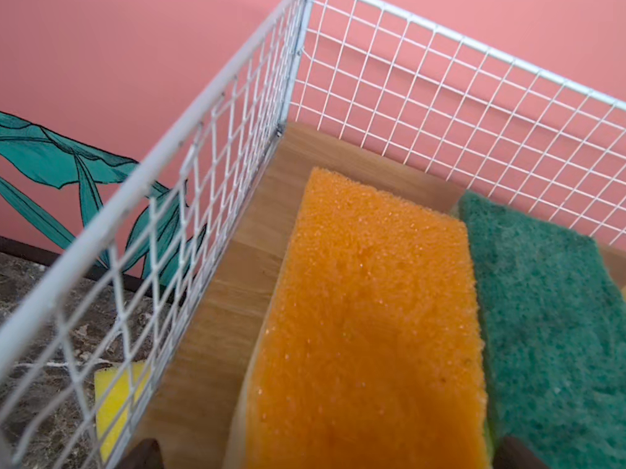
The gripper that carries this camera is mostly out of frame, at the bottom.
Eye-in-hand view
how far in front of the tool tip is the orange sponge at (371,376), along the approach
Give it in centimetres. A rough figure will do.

The orange sponge at (371,376) is 2 cm ahead.

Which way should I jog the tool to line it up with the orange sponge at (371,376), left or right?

Right, that's it.

